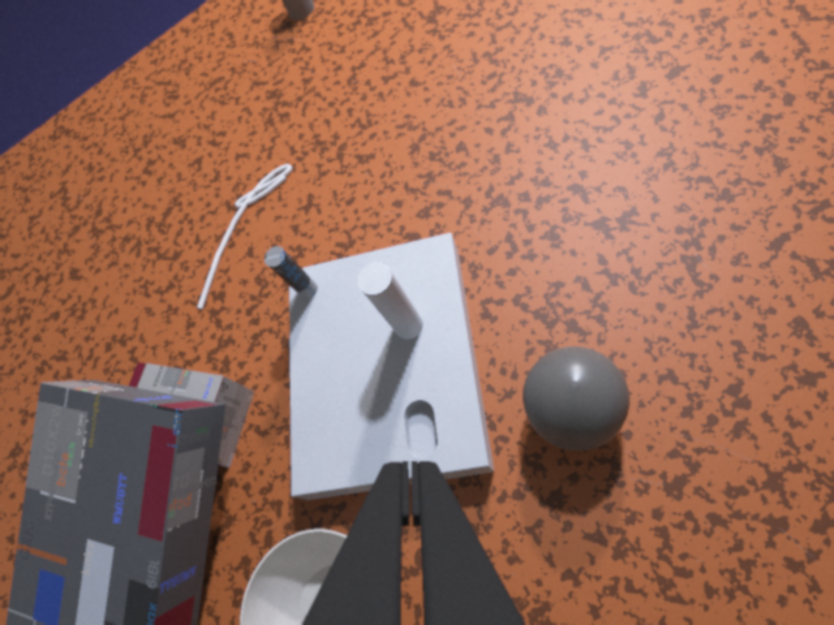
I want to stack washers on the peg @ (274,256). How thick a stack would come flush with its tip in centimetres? 5 centimeters
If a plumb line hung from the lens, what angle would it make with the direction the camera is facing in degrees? 28°
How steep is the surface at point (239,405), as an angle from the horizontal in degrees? 90°
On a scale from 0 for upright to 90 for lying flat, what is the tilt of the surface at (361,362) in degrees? 90°
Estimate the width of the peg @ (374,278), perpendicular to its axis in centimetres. 2 centimeters
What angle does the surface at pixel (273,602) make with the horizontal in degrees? 58°
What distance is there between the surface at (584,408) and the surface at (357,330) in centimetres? 16 centimeters
